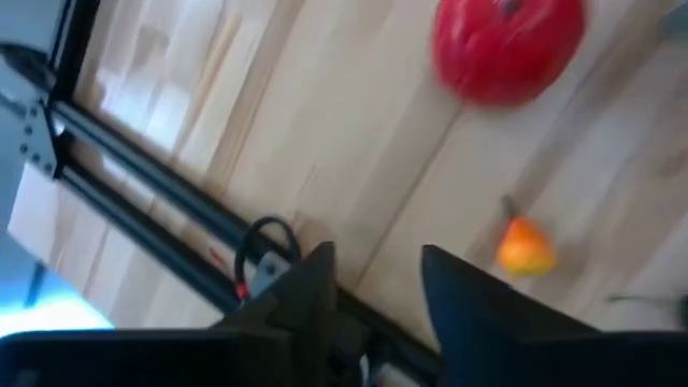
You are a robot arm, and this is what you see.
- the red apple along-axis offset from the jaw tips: 8.4cm
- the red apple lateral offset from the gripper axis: right 6.5cm
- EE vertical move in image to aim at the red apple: up
